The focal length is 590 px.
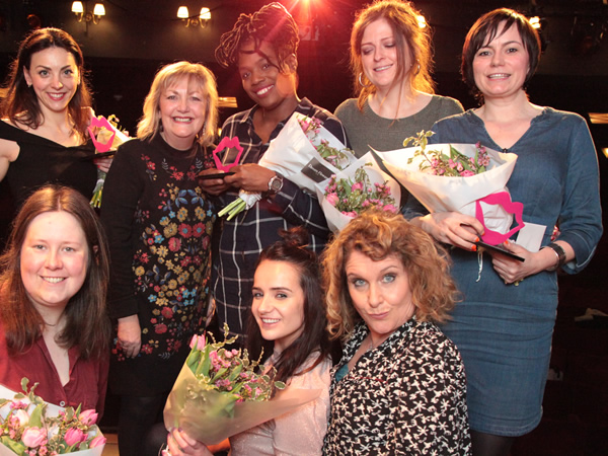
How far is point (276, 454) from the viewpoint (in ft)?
5.93

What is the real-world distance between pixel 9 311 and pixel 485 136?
1.48m

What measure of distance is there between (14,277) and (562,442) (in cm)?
307

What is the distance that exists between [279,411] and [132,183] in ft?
3.45

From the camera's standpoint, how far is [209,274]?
2.39 m

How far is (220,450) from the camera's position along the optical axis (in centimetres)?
202

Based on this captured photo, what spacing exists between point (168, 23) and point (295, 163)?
6272 millimetres

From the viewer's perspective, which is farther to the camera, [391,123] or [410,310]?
[391,123]

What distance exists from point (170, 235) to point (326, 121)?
74cm

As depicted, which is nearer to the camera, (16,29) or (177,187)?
(177,187)

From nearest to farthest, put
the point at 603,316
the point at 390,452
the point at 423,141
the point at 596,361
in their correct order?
the point at 390,452, the point at 423,141, the point at 596,361, the point at 603,316

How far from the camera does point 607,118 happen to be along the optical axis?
26.9 feet

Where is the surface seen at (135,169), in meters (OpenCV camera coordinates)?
(-0.63, -0.22, 2.16)

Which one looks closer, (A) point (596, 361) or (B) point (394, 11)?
(B) point (394, 11)

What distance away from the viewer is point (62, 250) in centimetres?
158

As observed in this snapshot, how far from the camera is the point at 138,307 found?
2.19m

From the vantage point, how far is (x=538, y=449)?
3.37m

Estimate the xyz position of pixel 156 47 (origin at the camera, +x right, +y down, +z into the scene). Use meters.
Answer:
(-1.96, -2.41, 7.67)

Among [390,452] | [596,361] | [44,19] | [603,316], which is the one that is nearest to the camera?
[390,452]

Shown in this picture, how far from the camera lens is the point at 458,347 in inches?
73.3

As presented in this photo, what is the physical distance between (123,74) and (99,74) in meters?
0.32

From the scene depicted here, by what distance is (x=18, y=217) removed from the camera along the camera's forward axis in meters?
1.64

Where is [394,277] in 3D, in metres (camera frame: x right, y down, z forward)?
(0.26, 0.14, 1.71)
